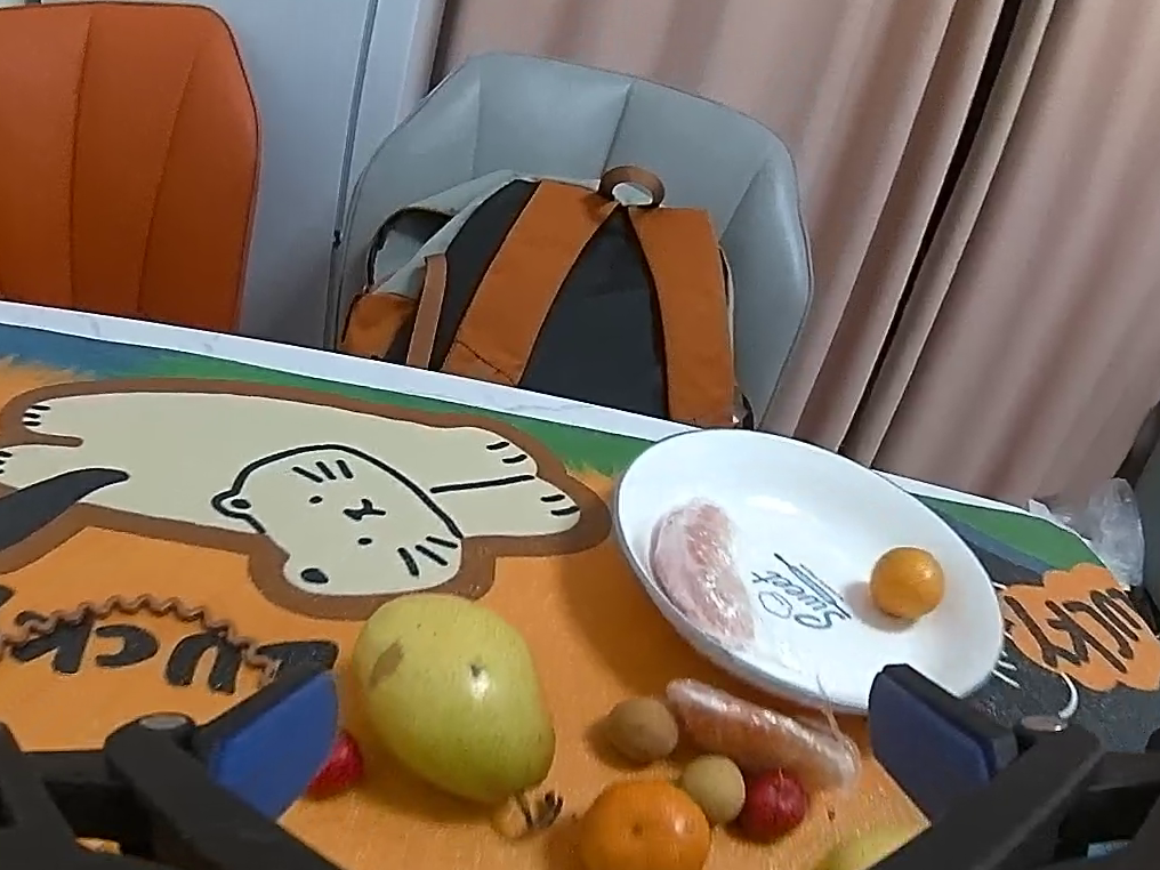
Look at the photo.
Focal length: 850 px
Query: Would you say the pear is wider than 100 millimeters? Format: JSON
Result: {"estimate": false}
